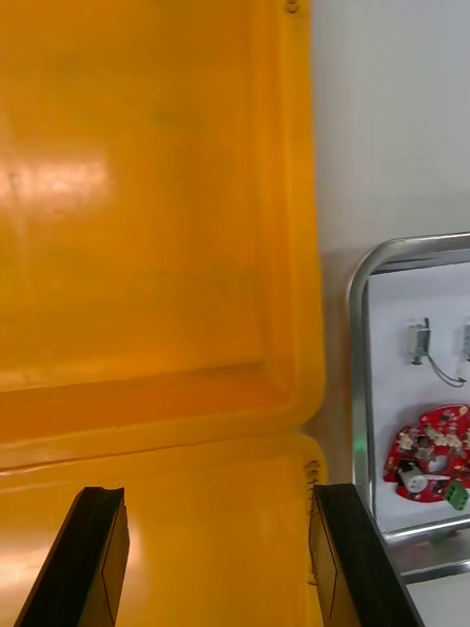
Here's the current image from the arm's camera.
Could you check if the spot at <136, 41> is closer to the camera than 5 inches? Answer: No.
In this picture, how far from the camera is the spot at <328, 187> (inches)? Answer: 11.1 inches.
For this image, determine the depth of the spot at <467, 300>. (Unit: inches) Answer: 12.3 inches.
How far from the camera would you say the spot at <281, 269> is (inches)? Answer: 9.2 inches.
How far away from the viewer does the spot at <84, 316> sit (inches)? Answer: 10.6 inches.
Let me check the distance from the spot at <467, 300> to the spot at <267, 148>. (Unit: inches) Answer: 7.6 inches.
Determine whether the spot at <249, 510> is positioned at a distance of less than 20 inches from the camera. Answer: Yes.
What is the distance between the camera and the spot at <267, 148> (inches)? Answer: 9.4 inches.
